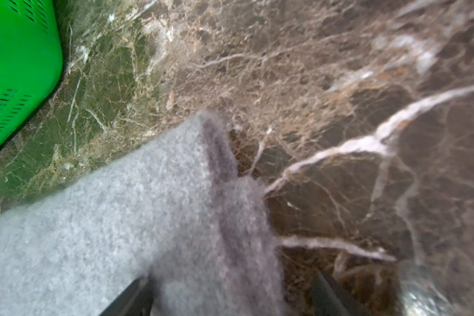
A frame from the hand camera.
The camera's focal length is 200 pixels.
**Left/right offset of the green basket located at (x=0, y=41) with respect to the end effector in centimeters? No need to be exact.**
18 left

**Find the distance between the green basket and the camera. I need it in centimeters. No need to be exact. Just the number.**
16

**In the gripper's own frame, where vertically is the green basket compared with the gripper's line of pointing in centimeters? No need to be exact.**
10 up

